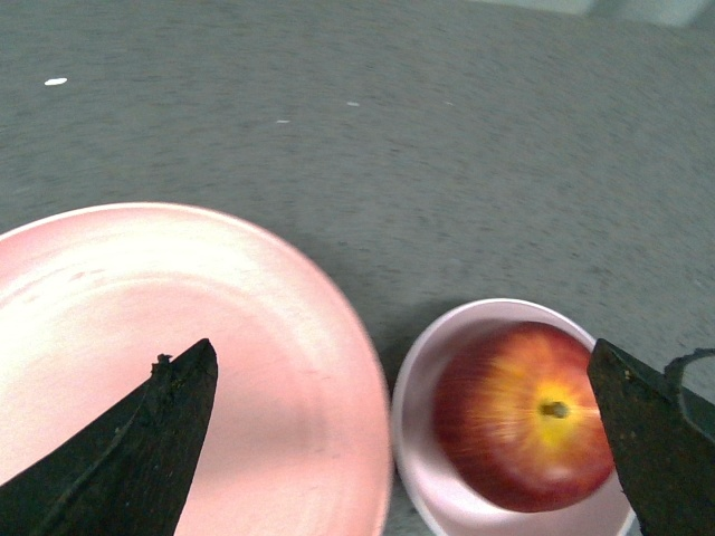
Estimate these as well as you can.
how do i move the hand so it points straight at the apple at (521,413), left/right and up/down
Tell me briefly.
54 millimeters right and 66 millimeters down to line up with the apple at (521,413).
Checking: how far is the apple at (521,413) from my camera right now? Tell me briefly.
It's 173 millimeters away.
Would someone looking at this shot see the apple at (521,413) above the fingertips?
No.
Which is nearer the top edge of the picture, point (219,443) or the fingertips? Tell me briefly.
The fingertips are closer to the top edge than point (219,443).
